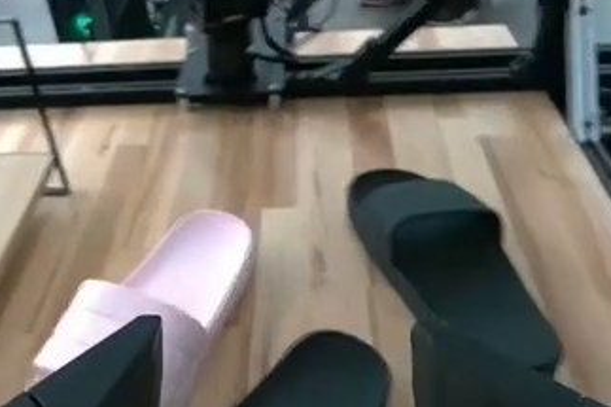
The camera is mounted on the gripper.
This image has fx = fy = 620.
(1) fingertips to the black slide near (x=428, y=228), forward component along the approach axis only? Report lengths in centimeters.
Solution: 36 cm
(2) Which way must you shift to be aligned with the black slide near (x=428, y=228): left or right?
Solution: right
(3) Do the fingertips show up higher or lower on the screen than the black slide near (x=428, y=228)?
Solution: lower
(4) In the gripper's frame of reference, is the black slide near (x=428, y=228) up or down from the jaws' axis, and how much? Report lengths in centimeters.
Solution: 10 cm down
